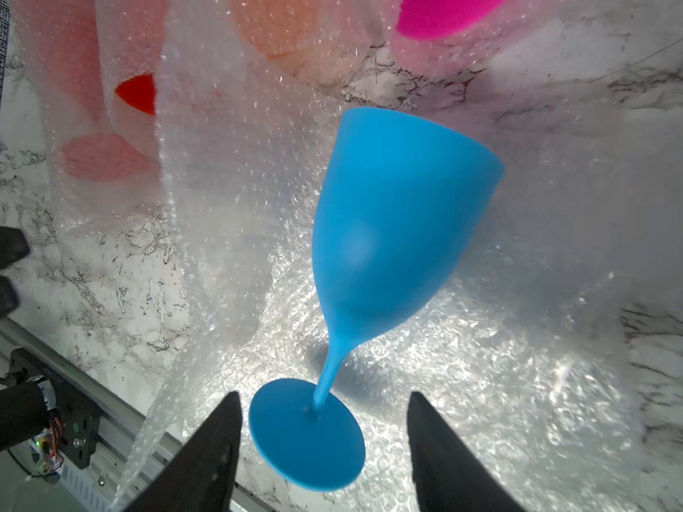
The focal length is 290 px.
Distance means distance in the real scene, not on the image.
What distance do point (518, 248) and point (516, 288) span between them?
0.02 metres

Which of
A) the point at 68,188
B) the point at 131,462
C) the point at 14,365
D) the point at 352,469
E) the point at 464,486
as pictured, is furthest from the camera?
the point at 14,365

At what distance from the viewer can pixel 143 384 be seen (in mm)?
298

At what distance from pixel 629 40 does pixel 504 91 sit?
0.06m

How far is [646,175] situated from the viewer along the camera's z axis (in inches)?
6.30

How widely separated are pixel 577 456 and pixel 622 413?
0.03 m

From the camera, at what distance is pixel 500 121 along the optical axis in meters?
0.18

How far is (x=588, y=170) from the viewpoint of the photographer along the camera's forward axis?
0.17 m

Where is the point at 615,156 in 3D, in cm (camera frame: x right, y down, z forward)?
(14.9, -5.1, 16.4)

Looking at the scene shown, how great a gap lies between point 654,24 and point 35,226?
0.64m

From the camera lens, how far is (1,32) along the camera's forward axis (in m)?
0.42

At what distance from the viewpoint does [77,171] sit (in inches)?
8.78

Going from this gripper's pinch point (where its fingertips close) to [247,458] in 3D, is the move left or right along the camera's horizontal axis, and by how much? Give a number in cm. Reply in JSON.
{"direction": "left", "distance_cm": 7.7}

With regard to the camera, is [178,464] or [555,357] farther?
[555,357]

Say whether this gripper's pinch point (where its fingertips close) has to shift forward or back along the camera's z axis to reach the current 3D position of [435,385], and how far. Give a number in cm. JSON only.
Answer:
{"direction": "forward", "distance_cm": 9.9}

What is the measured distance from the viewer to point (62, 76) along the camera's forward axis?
0.23m

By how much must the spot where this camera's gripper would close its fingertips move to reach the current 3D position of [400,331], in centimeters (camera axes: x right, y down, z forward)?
(4.5, 0.1, 10.7)

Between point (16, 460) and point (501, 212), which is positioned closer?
point (501, 212)

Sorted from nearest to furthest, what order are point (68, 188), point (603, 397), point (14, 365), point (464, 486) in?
point (464, 486) → point (603, 397) → point (68, 188) → point (14, 365)

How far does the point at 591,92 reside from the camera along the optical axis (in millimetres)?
167

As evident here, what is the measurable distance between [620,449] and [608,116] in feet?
0.55

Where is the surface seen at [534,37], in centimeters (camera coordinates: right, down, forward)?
(11.5, -12.3, 17.6)

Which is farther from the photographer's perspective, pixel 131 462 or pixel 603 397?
pixel 131 462

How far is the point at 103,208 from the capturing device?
23.2 centimetres

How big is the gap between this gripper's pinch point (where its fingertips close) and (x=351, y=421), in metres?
0.08

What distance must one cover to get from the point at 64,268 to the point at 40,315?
3.42 inches

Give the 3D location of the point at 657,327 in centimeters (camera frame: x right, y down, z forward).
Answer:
(16.2, 3.4, 15.9)
